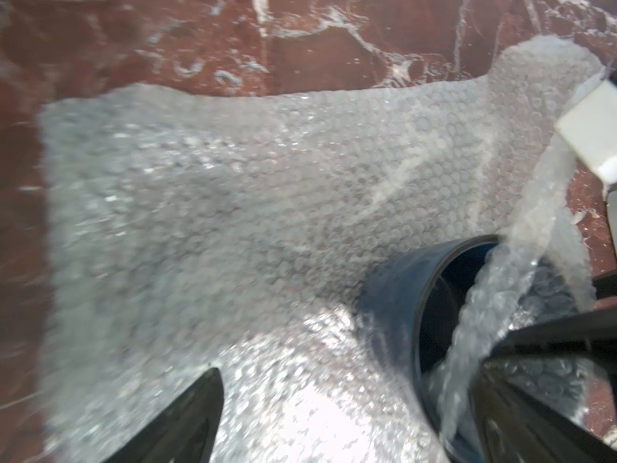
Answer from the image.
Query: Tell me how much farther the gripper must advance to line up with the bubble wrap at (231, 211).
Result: 3.7 in
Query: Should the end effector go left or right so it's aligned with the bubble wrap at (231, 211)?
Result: Left
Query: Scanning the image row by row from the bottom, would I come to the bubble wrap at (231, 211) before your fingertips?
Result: No
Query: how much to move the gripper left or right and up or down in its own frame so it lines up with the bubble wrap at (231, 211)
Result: Left by 2.9 in, then up by 0.9 in
